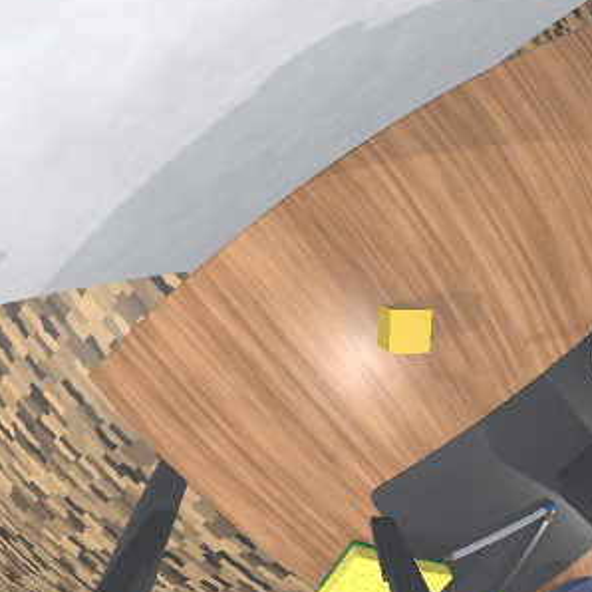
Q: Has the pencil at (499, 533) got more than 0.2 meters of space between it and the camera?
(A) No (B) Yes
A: B
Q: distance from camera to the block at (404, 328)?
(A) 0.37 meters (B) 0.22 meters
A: B
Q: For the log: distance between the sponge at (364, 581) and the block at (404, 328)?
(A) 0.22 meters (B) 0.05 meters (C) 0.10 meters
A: A
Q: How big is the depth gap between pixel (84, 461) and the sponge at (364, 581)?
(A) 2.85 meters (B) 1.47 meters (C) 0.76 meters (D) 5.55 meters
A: C
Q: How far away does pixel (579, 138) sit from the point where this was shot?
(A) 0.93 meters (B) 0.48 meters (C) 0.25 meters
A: C
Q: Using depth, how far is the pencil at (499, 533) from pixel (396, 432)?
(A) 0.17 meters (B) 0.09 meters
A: A
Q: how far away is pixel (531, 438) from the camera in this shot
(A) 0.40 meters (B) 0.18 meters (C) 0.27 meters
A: C
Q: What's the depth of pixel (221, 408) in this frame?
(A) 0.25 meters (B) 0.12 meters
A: A
